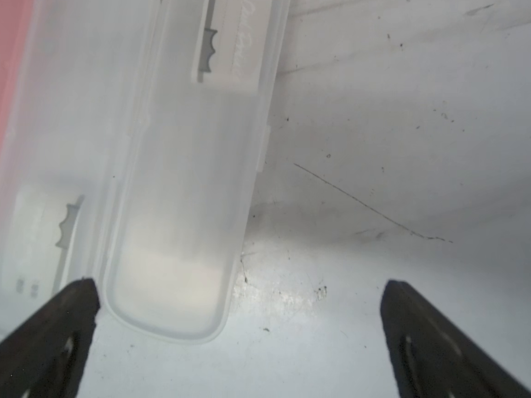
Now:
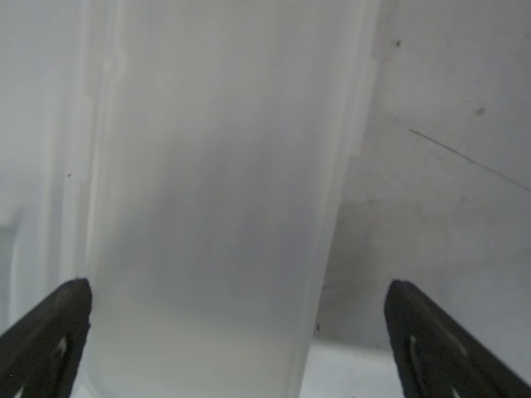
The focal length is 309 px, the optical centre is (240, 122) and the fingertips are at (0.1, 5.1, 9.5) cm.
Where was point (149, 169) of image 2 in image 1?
[156, 176]
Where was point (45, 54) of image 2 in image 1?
[108, 113]
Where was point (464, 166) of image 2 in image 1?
[322, 184]
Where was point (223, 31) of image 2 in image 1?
[198, 109]
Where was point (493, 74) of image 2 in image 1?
[334, 137]
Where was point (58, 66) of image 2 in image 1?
[113, 120]
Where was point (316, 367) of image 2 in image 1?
[244, 306]
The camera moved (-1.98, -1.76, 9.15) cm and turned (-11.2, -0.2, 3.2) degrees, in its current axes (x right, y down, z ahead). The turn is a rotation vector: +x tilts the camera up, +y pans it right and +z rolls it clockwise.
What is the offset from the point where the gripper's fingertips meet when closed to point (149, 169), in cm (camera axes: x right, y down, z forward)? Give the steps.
Match in image 1: (156, 176)
Lens distortion: small, but non-square pixels can throw off triangulation
Depth ≈ 10.7 cm
Right of the camera = (x − centre x) × depth ÷ focal length = (149 − 240) × 10.7 ÷ 309 = -3.2 cm
Down from the camera = (y − centre y) × depth ÷ focal length = (169 − 122) × 10.7 ÷ 309 = 1.6 cm
From the fingertips = (right, down, depth) − fingertips = (-3.2, 1.6, 10.7) − (0.1, 5.1, 9.5) = (-3.3, -3.5, 1.2) cm
Between the fingers? no
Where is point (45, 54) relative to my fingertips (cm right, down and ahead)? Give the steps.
Match in image 1: (108, 113)
Lens distortion: small
Without the rotation = (108, 113) rotated by (11.2, 0.2, -3.2) degrees = (104, 59)
Disparity in x = 104 − 45 = 59 px
Pixels from centre = 104 − 240 = -136 px
Depth = (focal length × move right − pixels from centre × move ahead) ÷ disparity = (309 × (-1.98) − (-136) × 9.15) ÷ 59 = (-611.82 − (-1244.4)) ÷ 59 = 632.58 ÷ 59 = 10.7 cm
Right of the camera = (x − centre x) × depth ÷ focal length = (45 − 240) × 10.7 ÷ 309 = -6.8 cm
Down from the camera = (y − centre y) × depth ÷ focal length = (54 − 122) × 10.7 ÷ 309 = -2.4 cm
From the fingertips = (right, down, depth) − fingertips = (-6.8, -2.4, 10.7) − (0.1, 5.1, 9.5) = (-6.9, -7.5, 1.2) cm
Between the fingers? no
